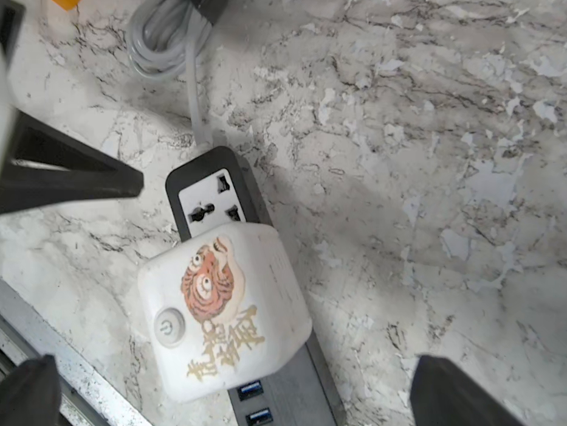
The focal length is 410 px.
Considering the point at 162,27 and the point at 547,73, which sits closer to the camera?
the point at 547,73

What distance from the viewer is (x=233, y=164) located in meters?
0.238

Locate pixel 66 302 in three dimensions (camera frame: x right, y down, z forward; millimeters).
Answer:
(-157, 60, 284)

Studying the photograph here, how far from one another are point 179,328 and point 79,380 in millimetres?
162

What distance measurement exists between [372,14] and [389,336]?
7.14 inches

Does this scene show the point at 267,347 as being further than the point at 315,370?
No

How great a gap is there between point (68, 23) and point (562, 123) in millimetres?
351

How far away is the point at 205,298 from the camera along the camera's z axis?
6.67 inches

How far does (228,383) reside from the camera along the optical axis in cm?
16.7

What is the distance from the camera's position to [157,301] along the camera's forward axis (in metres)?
0.174

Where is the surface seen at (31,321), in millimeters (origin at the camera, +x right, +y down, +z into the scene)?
(-189, 75, 292)

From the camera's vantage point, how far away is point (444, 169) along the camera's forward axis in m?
0.247

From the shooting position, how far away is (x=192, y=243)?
0.173 metres

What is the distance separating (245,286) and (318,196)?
10.5 cm

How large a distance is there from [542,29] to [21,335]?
1.307 ft

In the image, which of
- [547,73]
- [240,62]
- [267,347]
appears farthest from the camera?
[240,62]

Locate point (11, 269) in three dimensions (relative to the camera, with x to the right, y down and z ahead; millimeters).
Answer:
(-210, 41, 295)

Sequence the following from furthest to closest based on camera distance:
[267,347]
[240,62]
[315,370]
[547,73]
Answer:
1. [240,62]
2. [547,73]
3. [315,370]
4. [267,347]

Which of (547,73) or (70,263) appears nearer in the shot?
(547,73)

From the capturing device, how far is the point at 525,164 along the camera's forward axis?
0.786ft

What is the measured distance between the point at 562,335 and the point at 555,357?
11mm

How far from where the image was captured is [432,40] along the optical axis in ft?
0.832

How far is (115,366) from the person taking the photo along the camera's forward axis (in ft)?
0.893
